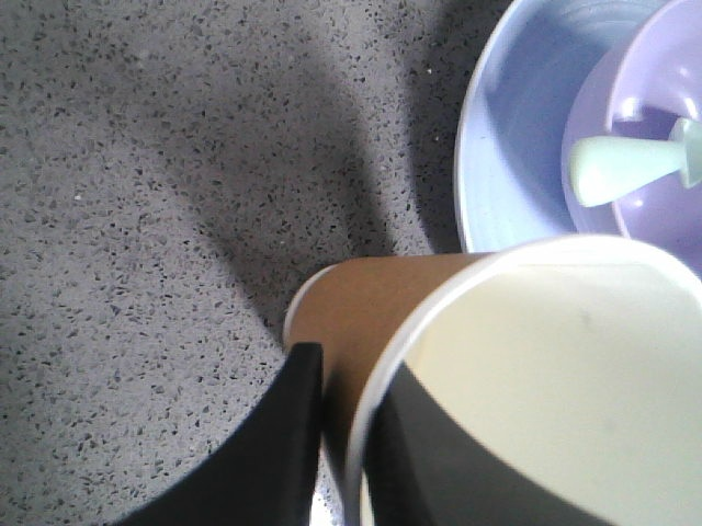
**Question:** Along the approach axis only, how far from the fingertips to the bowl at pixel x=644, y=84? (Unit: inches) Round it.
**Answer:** 6 in forward.

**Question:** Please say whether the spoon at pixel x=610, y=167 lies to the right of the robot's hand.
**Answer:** yes

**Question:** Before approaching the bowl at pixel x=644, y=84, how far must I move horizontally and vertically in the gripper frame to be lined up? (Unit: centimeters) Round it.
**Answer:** It's 14 cm to the right and 4 cm up in the gripper's frame.

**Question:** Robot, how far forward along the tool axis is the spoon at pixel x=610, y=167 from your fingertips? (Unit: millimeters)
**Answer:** The spoon at pixel x=610, y=167: 62 mm.

